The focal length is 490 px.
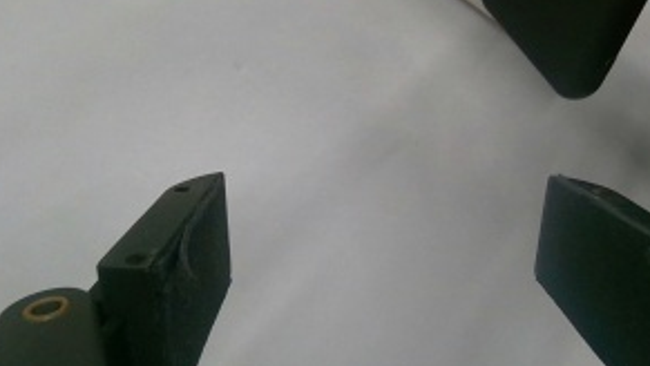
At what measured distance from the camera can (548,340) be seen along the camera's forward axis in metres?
0.210

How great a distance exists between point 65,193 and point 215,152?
0.059 metres

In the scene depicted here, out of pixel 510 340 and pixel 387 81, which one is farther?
pixel 387 81

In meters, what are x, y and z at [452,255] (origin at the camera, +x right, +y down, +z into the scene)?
(0.058, 0.033, 0.218)

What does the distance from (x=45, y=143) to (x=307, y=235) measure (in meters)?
0.107

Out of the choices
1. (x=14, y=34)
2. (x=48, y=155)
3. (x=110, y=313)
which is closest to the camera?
(x=110, y=313)

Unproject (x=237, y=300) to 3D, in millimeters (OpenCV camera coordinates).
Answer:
(-32, 43, 177)

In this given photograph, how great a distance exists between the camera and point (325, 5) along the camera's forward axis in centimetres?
28.4

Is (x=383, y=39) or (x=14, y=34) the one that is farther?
(x=383, y=39)

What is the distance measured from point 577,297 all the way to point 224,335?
0.118 metres

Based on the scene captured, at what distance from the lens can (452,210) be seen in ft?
0.761

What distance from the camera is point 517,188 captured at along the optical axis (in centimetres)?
25.4

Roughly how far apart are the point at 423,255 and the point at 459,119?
3.63 inches

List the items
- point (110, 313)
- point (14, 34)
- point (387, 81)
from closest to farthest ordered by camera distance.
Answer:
1. point (110, 313)
2. point (14, 34)
3. point (387, 81)

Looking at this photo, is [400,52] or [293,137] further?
[400,52]

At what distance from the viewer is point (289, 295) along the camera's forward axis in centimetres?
18.4

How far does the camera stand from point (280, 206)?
204 millimetres

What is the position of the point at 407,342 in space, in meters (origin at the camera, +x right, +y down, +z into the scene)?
(0.033, 0.063, 0.189)

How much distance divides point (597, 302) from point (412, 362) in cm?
11.1

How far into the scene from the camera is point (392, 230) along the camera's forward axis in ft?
0.706

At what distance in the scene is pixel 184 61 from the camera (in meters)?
0.230

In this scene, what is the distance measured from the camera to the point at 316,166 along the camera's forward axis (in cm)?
22.1

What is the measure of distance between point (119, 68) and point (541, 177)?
220 mm
